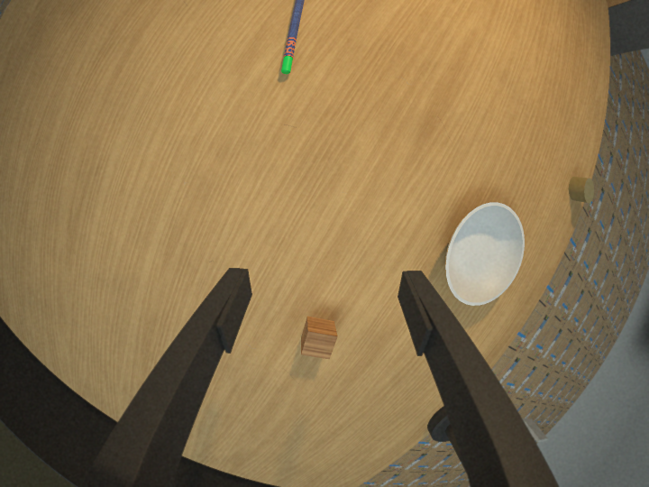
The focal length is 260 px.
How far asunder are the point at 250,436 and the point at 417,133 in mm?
395

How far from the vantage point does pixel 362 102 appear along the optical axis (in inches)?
7.41

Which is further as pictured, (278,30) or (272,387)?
(272,387)

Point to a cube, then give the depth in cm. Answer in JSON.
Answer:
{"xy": [318, 337], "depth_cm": 20.7}

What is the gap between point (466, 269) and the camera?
229mm

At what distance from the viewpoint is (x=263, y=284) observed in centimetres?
21.8

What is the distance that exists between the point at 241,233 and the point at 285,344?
0.11m

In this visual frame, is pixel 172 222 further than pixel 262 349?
No

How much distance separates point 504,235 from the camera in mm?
219

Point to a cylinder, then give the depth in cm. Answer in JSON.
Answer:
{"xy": [581, 189], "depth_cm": 20.2}

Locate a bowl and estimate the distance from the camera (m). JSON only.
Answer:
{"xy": [484, 253], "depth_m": 0.227}

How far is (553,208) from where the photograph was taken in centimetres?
22.8

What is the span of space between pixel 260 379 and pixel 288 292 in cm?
10.9

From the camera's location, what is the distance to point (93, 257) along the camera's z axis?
0.20 m

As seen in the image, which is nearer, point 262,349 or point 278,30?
point 278,30

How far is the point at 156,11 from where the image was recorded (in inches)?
5.62

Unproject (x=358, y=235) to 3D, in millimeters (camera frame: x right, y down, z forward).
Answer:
(28, -6, 215)

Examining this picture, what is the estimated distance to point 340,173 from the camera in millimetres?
201

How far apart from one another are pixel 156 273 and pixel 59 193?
157 millimetres

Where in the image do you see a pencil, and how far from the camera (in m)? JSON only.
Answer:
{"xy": [292, 37], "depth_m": 0.163}

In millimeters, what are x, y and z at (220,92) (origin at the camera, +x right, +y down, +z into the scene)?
(-84, -122, 176)
